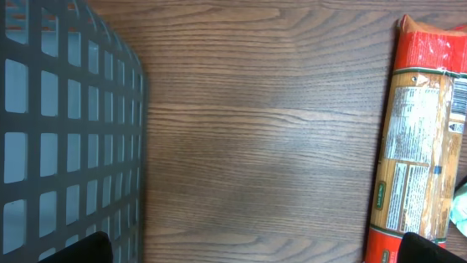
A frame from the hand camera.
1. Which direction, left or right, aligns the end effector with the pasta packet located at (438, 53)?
Right
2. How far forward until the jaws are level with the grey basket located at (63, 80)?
Approx. 0.121 m
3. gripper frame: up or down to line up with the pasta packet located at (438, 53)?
Up
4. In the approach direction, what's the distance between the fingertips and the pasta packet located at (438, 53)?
Approx. 0.236 m
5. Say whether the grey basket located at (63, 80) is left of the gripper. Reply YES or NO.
YES
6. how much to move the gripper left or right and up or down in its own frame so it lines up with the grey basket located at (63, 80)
0.131 m to the left / 0.034 m up
